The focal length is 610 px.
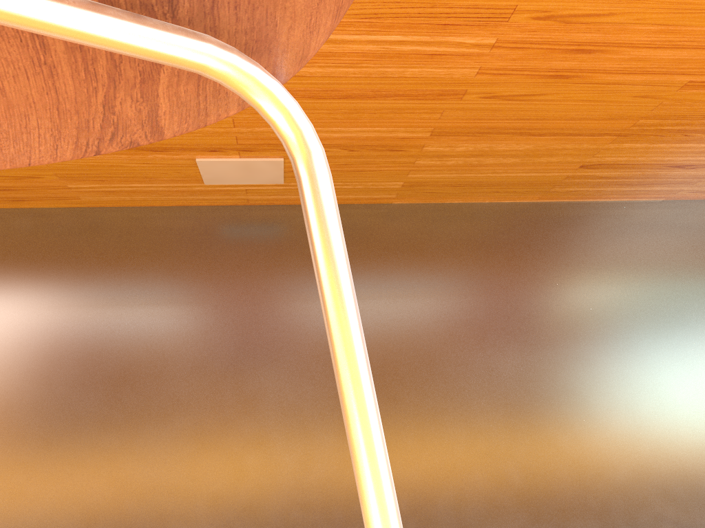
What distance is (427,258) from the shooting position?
1.02 m

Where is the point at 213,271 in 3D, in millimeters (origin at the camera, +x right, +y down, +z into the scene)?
(-223, 13, 981)

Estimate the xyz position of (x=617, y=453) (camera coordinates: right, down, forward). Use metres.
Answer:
(0.43, 0.31, 0.99)

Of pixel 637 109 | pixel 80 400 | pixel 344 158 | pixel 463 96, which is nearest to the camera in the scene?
pixel 463 96

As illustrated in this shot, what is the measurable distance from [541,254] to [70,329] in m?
0.77

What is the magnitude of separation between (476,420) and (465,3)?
669 mm

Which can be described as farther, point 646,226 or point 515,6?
point 646,226

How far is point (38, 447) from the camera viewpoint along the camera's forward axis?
897 mm

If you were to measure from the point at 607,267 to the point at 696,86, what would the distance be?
1.44 ft

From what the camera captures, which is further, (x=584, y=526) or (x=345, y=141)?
(x=584, y=526)

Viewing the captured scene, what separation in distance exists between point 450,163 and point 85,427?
66cm

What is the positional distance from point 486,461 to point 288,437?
31 cm

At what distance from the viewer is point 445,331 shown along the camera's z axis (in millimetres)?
1001

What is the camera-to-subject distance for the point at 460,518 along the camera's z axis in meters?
0.94

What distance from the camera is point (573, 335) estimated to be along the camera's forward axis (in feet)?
3.36

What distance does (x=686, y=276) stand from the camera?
107 centimetres

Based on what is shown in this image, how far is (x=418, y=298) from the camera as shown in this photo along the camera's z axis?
3.31 ft

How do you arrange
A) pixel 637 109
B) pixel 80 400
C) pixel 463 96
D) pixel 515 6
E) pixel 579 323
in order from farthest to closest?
pixel 579 323
pixel 80 400
pixel 637 109
pixel 463 96
pixel 515 6

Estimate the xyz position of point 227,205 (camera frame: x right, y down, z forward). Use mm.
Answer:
(-206, -97, 1005)

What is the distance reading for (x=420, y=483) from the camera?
946mm

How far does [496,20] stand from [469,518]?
28.8 inches

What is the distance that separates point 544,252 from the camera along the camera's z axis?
3.45ft
